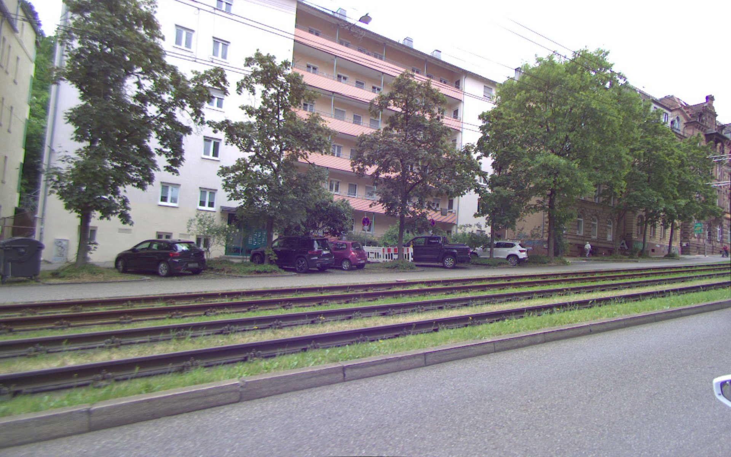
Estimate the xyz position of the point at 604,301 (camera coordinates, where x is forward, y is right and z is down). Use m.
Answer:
(8.18, 5.15, 1.47)

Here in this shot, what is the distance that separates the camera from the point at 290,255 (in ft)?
57.3

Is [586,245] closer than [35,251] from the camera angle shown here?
No

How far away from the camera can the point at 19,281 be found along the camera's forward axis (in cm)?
1166

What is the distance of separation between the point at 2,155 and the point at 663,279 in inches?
1517

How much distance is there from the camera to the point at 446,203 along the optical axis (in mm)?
35637

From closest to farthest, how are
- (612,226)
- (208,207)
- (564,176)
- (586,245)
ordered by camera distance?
(208,207) → (564,176) → (586,245) → (612,226)

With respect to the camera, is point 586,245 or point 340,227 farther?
point 586,245

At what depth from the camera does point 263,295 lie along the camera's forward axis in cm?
881

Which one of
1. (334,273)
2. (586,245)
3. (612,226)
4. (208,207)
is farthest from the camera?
(612,226)

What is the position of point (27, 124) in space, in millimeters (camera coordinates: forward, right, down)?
(32291, -29368, -8801)

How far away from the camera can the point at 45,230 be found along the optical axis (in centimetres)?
1747

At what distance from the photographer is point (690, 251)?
52.3 metres

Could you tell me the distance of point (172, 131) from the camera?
1391cm

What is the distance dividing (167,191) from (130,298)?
14192mm

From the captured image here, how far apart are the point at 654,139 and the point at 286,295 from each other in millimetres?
36625

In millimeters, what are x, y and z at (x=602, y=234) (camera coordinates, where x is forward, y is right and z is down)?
(41166, 25679, 291)

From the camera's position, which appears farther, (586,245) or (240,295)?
(586,245)

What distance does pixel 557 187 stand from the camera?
2673 centimetres

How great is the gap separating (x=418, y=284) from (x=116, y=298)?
760 cm

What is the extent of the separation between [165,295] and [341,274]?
836cm

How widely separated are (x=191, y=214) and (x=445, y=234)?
20.0m

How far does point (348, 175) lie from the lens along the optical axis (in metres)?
30.5
